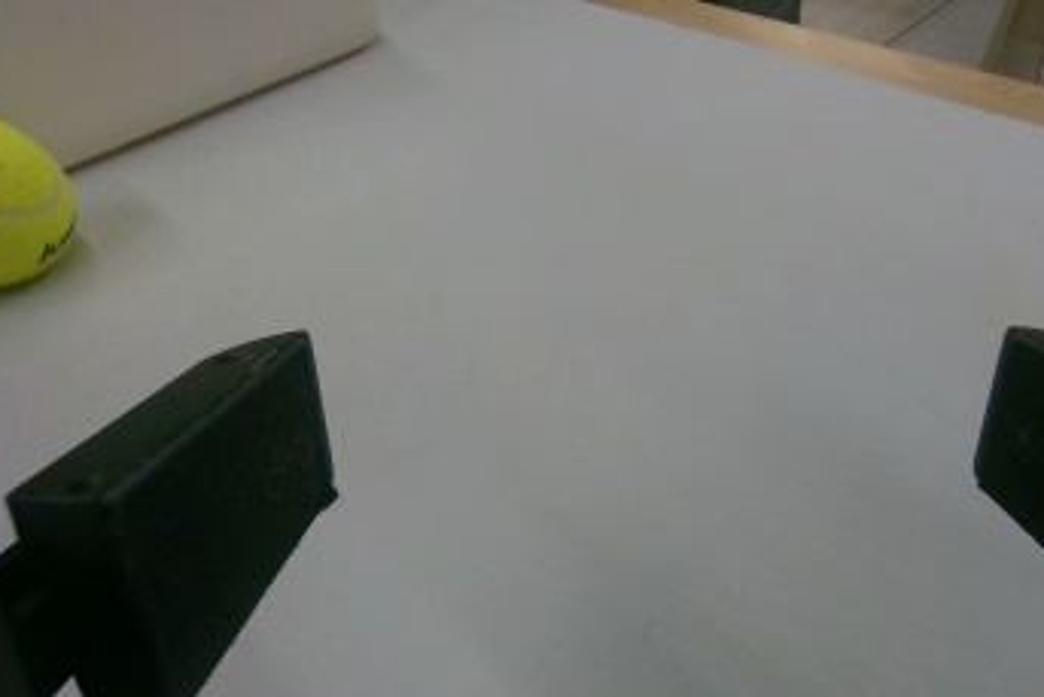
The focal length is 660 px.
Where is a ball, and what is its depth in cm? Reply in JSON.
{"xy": [7, 199], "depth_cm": 24.0}
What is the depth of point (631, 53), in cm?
40.7
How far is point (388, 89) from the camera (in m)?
0.385
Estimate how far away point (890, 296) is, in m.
0.247
